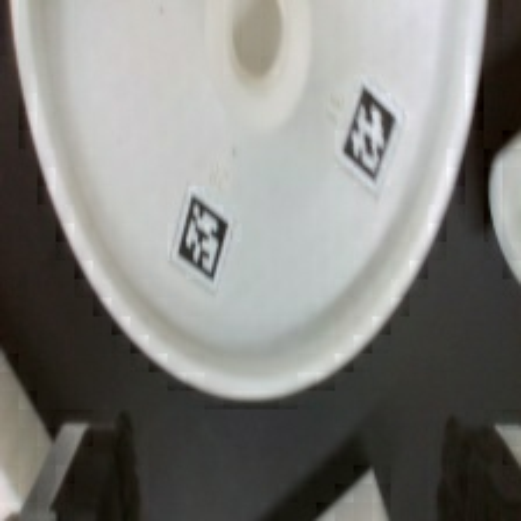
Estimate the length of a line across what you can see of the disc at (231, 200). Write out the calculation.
Physical size ≈ 18.4 cm
Edges: (54, 200), (447, 200)
Apparent size = 447 - 54 = 393 px
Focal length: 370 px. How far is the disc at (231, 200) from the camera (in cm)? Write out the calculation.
Depth = focal length · physical size / apparent size = 370 · 18.4 / 393 = 17.3 cm
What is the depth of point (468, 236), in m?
0.202
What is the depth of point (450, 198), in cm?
19.7
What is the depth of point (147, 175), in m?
0.180
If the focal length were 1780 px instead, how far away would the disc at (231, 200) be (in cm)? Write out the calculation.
Depth = focal length · physical size / apparent size = 1780 · 18.4 / 393 = 83.3 cm
